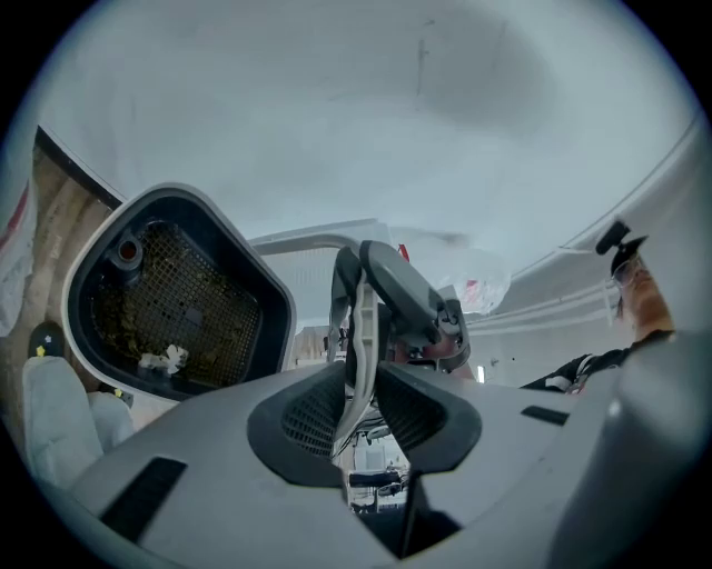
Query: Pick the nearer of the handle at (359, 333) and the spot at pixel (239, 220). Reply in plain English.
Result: The handle at (359, 333) is nearer.
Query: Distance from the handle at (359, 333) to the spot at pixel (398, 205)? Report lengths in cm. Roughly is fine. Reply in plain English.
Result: I get 45 cm.
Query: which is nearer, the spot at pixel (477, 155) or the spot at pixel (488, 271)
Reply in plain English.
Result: The spot at pixel (477, 155) is the nearer one.
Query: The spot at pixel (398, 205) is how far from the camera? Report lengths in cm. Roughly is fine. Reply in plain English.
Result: It's 46 cm away.
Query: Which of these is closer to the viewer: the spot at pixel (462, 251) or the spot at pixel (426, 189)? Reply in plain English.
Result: The closer one is the spot at pixel (426, 189).
